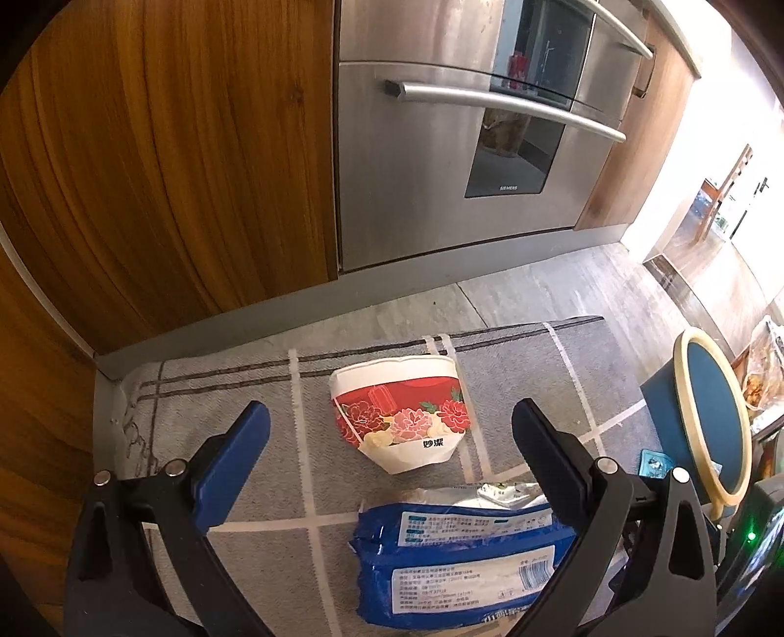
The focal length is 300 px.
**What's the grasp width for the paper cup?**
88 mm

**From this vantage point, how far off is the paper cup?**
194 mm

